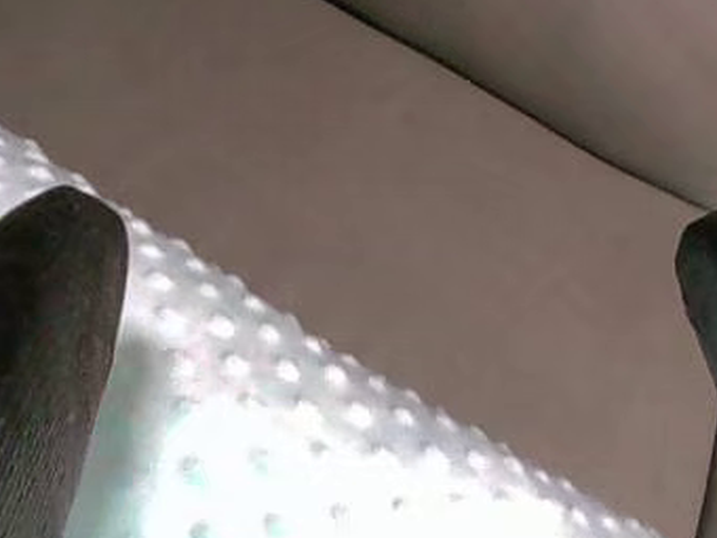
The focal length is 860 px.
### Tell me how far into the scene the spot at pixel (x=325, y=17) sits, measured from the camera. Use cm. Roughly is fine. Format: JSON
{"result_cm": 59}

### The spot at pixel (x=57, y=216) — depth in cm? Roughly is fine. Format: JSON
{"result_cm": 9}

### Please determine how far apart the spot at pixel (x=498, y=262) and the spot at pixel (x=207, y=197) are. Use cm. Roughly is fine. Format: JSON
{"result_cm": 17}

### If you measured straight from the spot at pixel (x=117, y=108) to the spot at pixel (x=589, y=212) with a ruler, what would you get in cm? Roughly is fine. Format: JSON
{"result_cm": 30}

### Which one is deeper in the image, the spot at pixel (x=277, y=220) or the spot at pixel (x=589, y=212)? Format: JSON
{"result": "spot at pixel (x=589, y=212)"}

